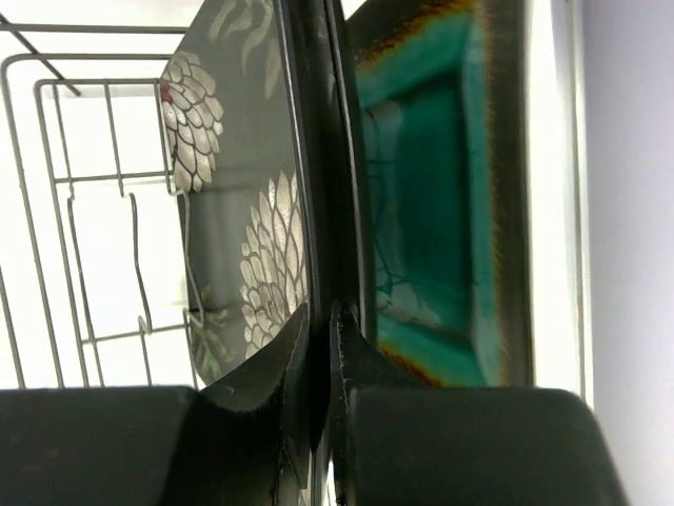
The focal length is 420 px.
[request] Range to the spot at 568,356? Measure in centimetres. Just the number.
[reply] 44.3
[request] Does this frame include the teal plate? Answer yes or no.
[reply] Yes.
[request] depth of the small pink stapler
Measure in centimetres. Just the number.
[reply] No small pink stapler in this image.
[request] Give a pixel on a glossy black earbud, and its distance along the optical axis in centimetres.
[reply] Not in the image.
